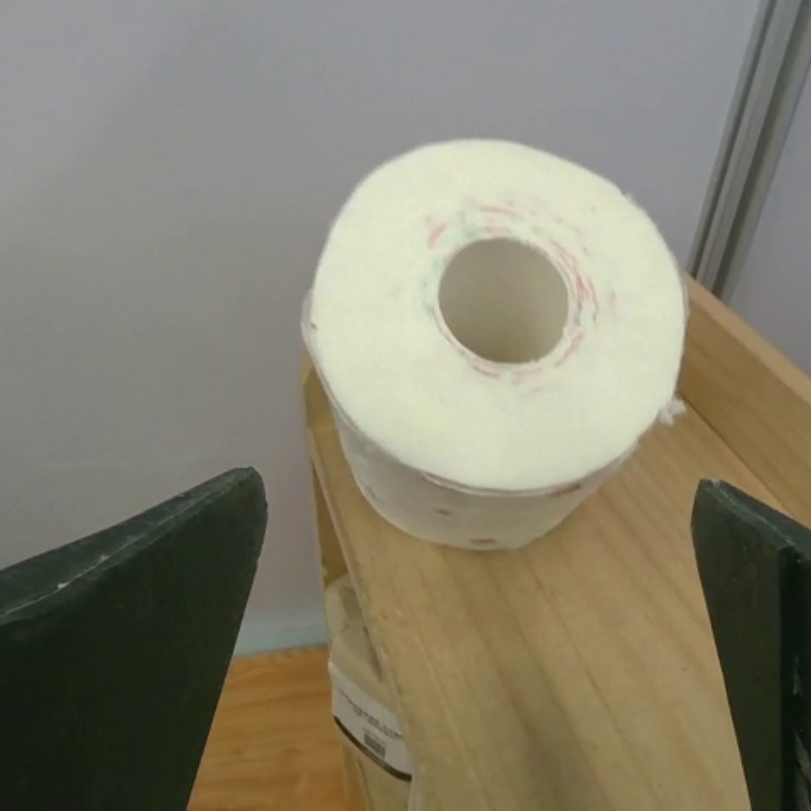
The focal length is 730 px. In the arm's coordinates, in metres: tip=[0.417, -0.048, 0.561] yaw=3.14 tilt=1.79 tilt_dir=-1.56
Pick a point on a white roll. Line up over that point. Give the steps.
White roll: pixel (494, 308)
Going straight down, the gripper lands at: (457, 767)
Gap right in the picture: about 0.003 m
Gap up in the picture: about 0.089 m
Picture right, in the arm's axes = (cos(yaw), sin(yaw)) = (cos(3.14), sin(3.14)) = (-1.000, 0.002)
Picture up, in the arm's axes = (-sin(yaw), cos(yaw)) = (-0.002, -1.000)
Move = gap right * picture right + gap up * picture up = 0.003 * (-1.000, 0.002) + 0.089 * (-0.002, -1.000) = (-0.003, -0.089) m
Goal = tip + move = (0.417, -0.048) + (-0.003, -0.089) = (0.414, -0.137) m
Distance to move = sqrt((-0.003)^2 + (-0.089)^2) = 0.089 m
Lined up before moving (within 0.02 m)? 0.089 >= 0.02, so no
